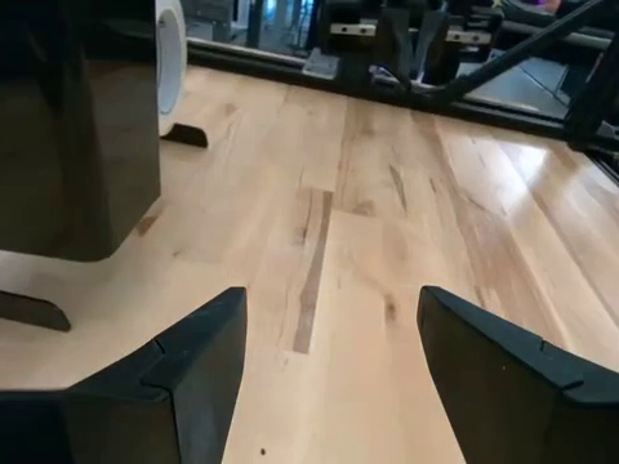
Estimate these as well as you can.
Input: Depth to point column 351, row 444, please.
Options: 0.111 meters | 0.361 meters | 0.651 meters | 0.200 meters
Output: 0.200 meters
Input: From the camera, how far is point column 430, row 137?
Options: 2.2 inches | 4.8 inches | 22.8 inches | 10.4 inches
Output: 22.8 inches
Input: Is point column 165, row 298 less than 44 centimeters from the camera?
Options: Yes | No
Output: Yes
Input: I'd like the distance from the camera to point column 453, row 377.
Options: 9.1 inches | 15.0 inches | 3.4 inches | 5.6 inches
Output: 3.4 inches
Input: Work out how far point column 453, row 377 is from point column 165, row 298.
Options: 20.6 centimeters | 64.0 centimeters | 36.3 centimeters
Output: 20.6 centimeters
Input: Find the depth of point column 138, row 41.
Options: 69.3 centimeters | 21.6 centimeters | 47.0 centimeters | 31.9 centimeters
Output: 21.6 centimeters
